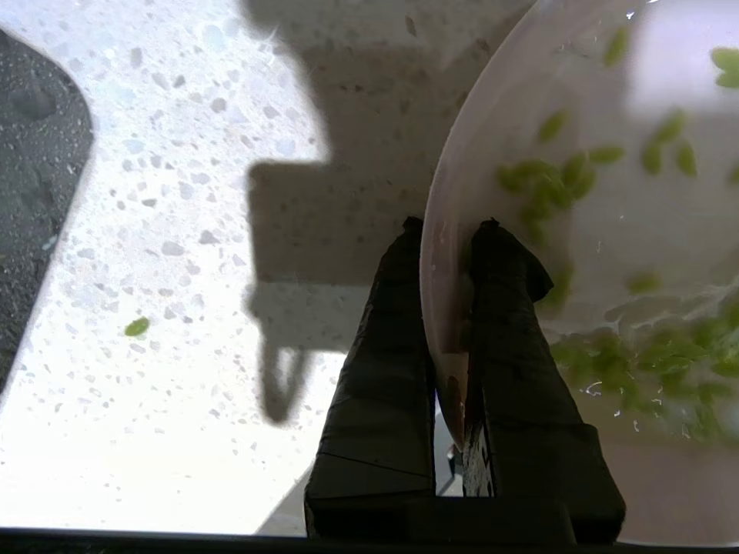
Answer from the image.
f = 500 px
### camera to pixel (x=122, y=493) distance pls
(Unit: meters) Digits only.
0.170

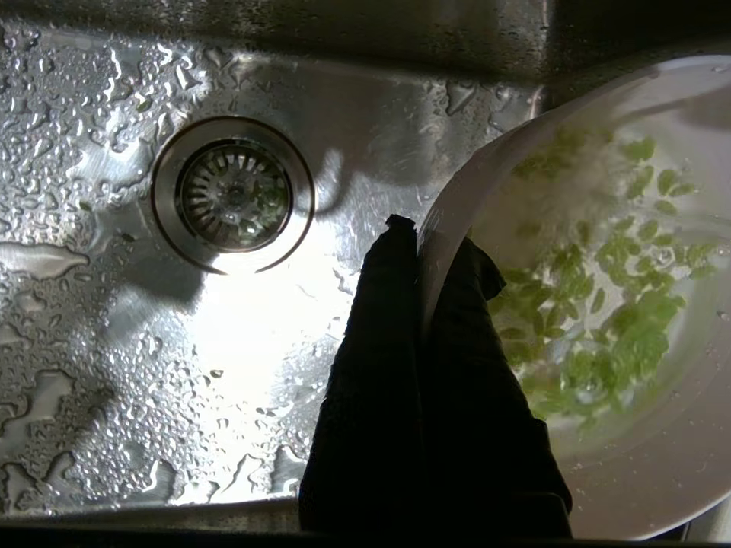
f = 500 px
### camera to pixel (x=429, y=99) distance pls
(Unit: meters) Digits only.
0.383

